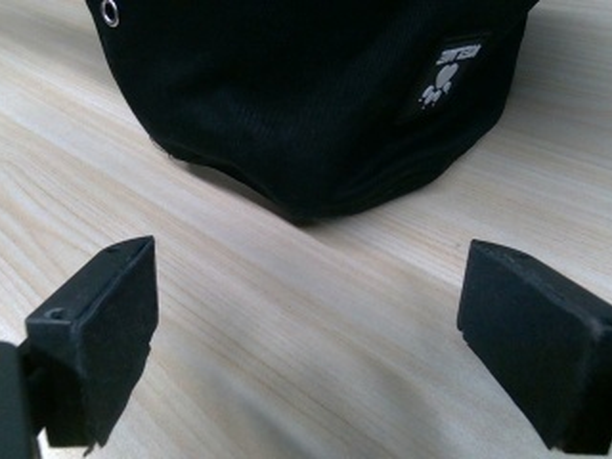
How far does the small paw-print label at (446, 73) lie from the point of view of this shot? I need it in cm. Digits only. 13.8
How far does the surface at (438, 437) lie from the point of view of this shot? I need it in cm. Digits only. 11.4
How far does the surface at (437, 85) lie from the point of view of this shot? I need it in cm. Digits only. 14.0
How far does the surface at (370, 209) lie from the point of view of this shot? I need it in cm. Digits only. 16.4
